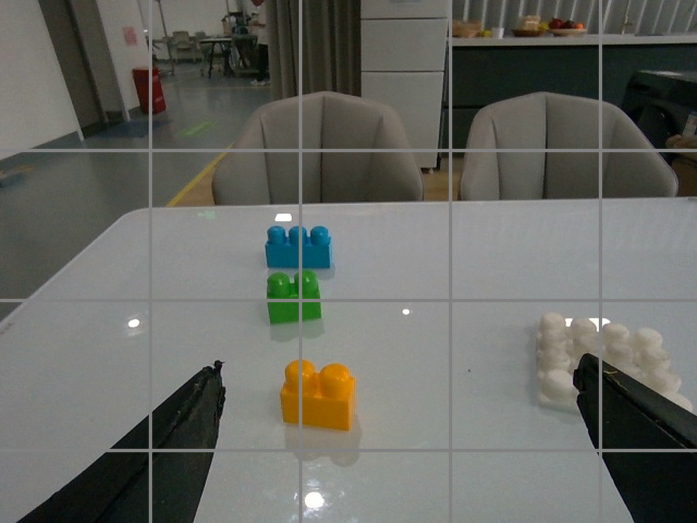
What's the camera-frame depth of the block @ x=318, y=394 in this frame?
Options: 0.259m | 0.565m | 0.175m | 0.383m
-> 0.383m
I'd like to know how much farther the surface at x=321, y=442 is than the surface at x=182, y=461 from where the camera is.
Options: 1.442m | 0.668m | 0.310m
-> 0.310m
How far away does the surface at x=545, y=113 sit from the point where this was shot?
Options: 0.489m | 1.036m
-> 1.036m
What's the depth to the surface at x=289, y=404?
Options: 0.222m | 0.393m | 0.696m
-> 0.393m
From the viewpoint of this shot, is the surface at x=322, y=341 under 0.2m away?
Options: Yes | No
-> No
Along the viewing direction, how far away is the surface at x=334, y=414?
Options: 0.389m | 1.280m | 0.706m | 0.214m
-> 0.389m
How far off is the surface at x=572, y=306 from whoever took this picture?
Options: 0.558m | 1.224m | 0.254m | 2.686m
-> 0.558m
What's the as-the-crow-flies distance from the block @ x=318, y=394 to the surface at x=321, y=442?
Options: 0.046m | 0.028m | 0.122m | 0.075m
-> 0.046m
